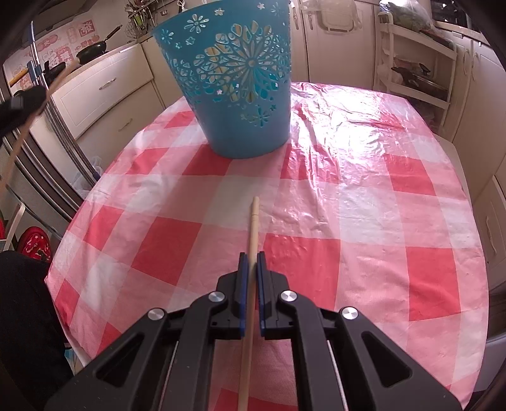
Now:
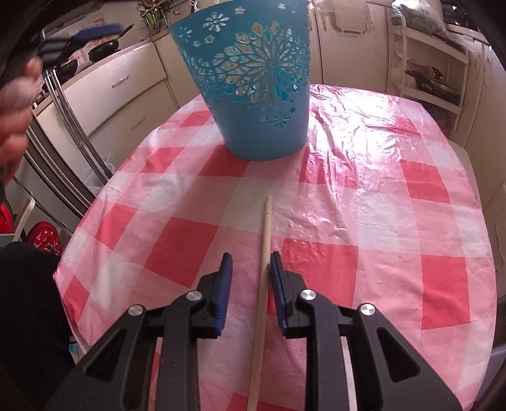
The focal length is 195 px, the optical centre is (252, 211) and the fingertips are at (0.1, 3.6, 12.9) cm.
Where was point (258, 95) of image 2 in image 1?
[238, 94]
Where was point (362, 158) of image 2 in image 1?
[344, 153]
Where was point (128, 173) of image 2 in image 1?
[115, 175]
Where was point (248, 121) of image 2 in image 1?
[229, 120]
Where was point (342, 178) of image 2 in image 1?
[323, 173]
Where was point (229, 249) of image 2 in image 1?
[212, 246]
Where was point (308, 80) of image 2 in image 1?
[289, 77]
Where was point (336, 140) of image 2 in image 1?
[318, 136]
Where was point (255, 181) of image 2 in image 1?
[237, 179]
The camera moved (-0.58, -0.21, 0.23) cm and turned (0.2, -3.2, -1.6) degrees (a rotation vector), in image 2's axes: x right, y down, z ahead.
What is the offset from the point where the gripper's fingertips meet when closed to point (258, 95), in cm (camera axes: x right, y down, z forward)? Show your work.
Same point in image 1: (238, 94)
Lens distortion: too large to triangulate
Depth ~ 13.7 cm
Right of the camera ~ 0.5 cm
Down from the camera ~ -9.3 cm
From the fingertips = (right, down, depth) - fingertips = (0.5, -9.3, 13.7) - (0.1, 3.6, 12.9) = (0.4, -12.9, 0.8) cm
Between the fingers? no
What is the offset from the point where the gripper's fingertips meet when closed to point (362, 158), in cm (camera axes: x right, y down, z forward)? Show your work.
Same point in image 1: (344, 153)
Lens distortion: too large to triangulate
Depth ~ 17.4 cm
Right of the camera ~ 11.4 cm
Down from the camera ~ -5.6 cm
From the fingertips = (right, down, depth) - fingertips = (11.4, -5.6, 17.4) - (0.1, 3.6, 12.9) = (11.3, -9.2, 4.5) cm
Between the fingers? no
